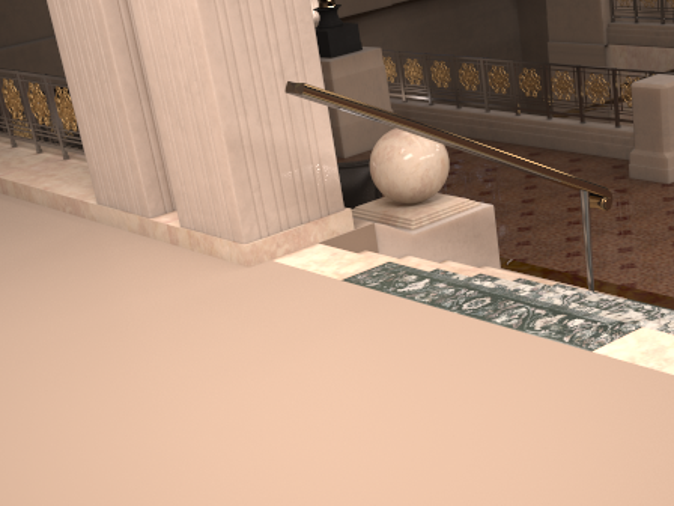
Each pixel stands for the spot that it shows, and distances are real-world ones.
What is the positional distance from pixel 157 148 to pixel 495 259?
221cm

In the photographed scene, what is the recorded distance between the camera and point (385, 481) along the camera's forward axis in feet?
15.6

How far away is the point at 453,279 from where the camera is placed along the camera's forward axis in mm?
6766

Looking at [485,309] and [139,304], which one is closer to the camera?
[485,309]

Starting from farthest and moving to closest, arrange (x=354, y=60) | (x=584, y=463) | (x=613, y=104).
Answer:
1. (x=354, y=60)
2. (x=613, y=104)
3. (x=584, y=463)

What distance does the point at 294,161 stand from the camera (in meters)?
7.58

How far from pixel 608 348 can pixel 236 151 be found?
260 cm

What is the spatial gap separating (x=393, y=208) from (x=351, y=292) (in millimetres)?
1852

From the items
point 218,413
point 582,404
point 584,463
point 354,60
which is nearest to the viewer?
point 584,463

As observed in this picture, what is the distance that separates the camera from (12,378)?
638 cm

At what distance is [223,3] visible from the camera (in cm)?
719

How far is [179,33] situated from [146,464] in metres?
2.87

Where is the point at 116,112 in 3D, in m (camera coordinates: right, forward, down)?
(-1.29, 8.21, -0.81)

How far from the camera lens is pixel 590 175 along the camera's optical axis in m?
11.9

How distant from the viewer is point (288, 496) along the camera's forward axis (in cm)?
477

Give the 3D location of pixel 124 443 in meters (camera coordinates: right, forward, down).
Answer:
(-0.87, 5.45, 0.78)

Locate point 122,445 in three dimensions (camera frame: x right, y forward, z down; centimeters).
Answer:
(-87, 544, 78)

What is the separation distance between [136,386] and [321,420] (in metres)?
1.08

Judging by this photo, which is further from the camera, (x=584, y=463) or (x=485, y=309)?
(x=485, y=309)

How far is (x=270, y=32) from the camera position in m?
7.38

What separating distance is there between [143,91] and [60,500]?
3.63 meters

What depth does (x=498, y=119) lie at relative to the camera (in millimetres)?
13473

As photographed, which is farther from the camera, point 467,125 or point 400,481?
point 467,125
